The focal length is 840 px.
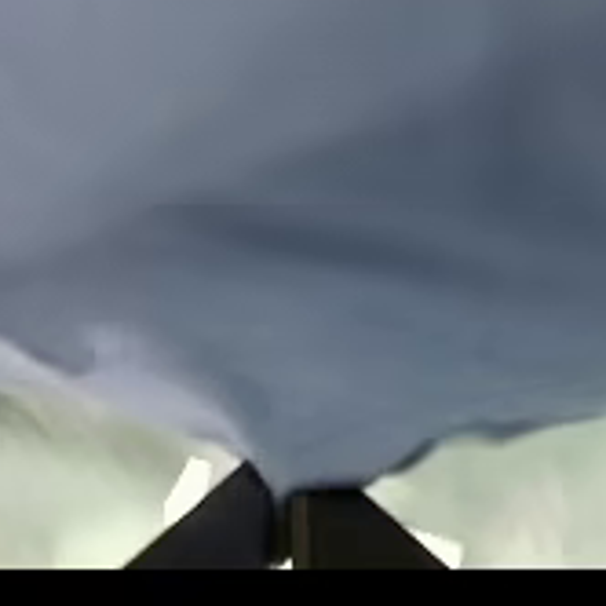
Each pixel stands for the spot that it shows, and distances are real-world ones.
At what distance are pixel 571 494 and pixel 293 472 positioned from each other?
0.442ft

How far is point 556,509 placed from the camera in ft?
0.923

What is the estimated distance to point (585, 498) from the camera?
0.898ft

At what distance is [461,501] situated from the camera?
0.997ft

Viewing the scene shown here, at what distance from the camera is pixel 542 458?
0.280m

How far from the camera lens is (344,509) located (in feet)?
0.509

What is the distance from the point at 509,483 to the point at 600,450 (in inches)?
1.40

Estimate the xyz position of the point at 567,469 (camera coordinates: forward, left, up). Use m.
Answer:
(0.276, -0.086, -0.054)

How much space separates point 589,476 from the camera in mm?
271

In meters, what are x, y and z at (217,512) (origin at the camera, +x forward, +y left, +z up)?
(0.152, 0.016, -0.038)

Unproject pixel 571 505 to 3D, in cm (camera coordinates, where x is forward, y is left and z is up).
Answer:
(27.8, -8.8, -6.7)

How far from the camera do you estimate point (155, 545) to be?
137 mm

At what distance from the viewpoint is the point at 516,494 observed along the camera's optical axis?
11.38 inches

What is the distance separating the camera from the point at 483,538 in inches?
11.89
